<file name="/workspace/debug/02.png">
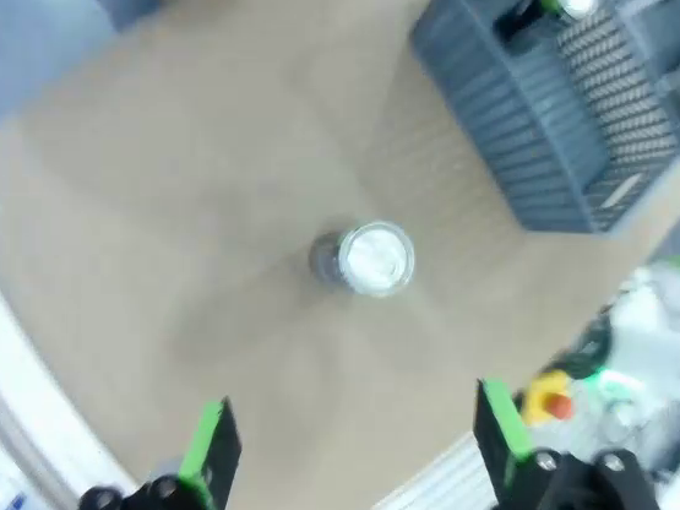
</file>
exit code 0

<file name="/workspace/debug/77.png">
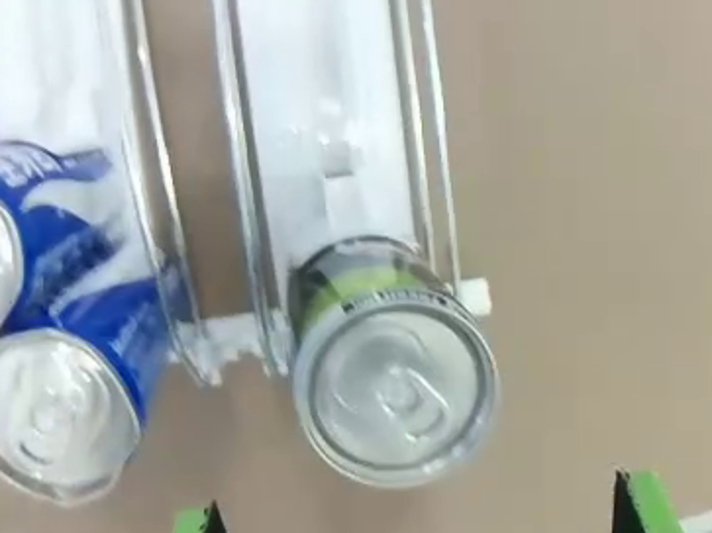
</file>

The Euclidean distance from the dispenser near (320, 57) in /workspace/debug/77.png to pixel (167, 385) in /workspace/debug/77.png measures 168 mm.
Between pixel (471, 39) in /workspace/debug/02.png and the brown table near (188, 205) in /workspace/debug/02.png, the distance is 318 mm.
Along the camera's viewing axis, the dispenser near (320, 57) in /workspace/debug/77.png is 302 mm out.
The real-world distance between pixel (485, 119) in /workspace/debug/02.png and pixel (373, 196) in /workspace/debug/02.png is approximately 148 mm.
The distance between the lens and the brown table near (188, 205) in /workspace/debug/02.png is 417 mm.
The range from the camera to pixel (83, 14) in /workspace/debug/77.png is 287 mm.
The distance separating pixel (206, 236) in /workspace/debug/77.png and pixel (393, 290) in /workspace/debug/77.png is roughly 154 mm.
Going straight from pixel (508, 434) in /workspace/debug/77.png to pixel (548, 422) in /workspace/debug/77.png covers 22 mm.
